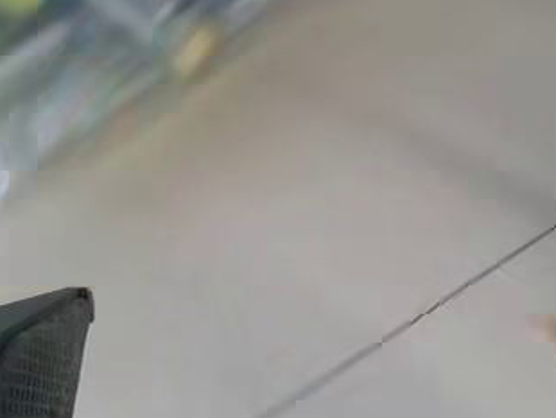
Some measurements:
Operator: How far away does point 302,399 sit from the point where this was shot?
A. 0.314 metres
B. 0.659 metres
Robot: A
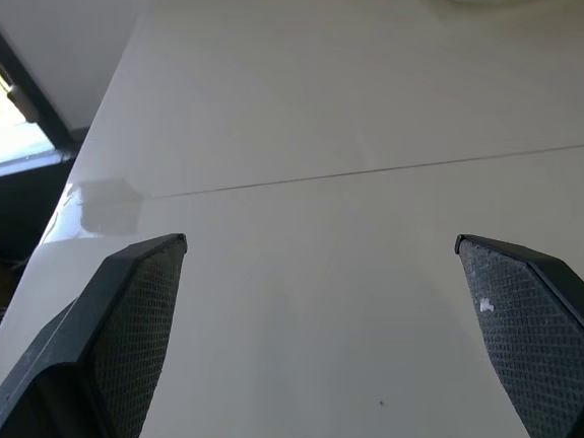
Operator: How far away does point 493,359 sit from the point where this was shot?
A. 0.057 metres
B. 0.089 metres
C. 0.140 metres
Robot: B
